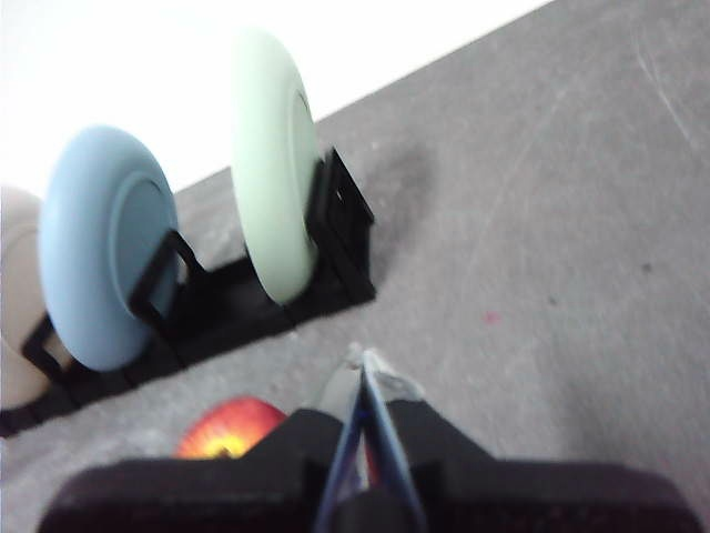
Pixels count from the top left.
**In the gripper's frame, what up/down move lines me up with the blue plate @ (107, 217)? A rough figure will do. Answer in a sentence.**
Move the gripper 25 millimetres down.

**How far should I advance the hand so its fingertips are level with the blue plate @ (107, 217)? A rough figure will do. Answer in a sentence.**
The blue plate @ (107, 217) is 229 millimetres ahead.

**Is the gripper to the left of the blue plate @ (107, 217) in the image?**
No

